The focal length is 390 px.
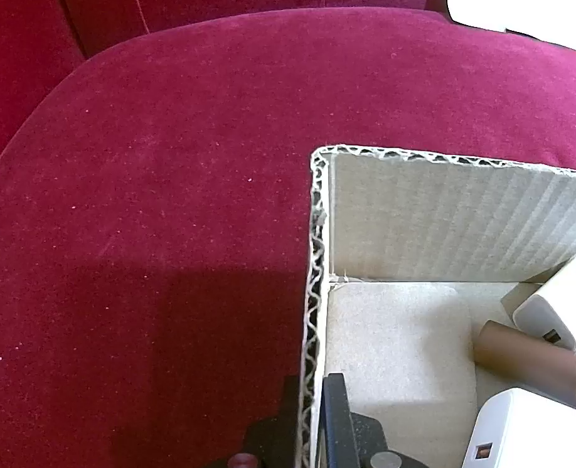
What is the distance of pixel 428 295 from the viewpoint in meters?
0.188

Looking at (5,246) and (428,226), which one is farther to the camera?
(5,246)

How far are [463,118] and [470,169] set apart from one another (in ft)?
0.442

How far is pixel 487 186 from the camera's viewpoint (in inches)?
6.02

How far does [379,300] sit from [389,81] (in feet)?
0.629

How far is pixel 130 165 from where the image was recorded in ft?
0.904

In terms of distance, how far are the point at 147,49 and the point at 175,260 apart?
307 millimetres

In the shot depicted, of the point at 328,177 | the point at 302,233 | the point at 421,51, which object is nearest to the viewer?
the point at 328,177

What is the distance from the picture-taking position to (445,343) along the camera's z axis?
170 millimetres

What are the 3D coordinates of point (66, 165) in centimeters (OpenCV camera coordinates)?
(-18.9, -6.4, 29.6)

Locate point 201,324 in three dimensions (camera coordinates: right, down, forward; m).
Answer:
(-0.045, 0.045, 0.194)

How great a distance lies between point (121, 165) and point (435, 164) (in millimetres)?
227

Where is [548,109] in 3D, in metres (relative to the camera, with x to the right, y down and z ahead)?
(0.209, -0.113, 0.262)

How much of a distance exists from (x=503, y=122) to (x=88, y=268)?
1.000 ft

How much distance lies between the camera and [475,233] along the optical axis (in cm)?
17.1

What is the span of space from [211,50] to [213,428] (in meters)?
0.344

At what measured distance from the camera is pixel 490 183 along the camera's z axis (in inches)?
5.97

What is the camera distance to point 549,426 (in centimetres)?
12.3

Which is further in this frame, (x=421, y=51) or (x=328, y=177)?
(x=421, y=51)

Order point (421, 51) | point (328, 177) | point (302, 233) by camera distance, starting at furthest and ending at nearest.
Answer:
point (421, 51), point (302, 233), point (328, 177)

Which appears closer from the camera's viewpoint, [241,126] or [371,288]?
[371,288]

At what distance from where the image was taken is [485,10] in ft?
1.130

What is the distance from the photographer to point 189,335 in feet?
0.629
